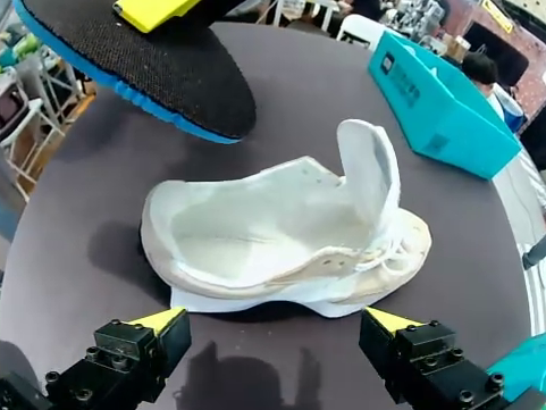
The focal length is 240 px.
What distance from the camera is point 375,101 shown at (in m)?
0.47

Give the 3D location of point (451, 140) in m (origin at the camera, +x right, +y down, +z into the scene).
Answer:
(0.337, -0.132, 0.351)

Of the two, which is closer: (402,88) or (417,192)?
(417,192)

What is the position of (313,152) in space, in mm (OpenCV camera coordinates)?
(59, -76, 337)

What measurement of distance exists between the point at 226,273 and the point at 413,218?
0.646 feet

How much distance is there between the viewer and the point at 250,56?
0.49 meters

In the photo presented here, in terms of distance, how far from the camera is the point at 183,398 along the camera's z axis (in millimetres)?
153

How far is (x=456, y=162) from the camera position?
15.69 inches

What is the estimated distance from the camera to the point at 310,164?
166 millimetres

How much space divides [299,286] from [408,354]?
0.360ft

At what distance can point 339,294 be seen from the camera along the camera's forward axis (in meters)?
0.18

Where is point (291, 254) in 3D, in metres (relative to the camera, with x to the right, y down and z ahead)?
(0.016, 0.044, 0.209)

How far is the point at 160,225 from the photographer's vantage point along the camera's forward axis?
5.00 inches

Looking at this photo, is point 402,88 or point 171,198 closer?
point 171,198

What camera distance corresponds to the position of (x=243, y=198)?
0.19 meters

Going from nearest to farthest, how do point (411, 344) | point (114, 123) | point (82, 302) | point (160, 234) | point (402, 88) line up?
point (411, 344), point (160, 234), point (82, 302), point (114, 123), point (402, 88)

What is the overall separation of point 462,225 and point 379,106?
30.3 cm

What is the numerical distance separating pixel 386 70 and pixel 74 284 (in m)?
0.72

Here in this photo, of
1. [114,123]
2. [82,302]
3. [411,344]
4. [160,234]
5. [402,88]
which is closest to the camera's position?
[411,344]

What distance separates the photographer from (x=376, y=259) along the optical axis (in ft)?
0.51

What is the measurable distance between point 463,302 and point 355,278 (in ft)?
0.76

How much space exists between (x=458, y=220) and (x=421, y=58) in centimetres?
52.5

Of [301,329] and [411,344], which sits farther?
[301,329]
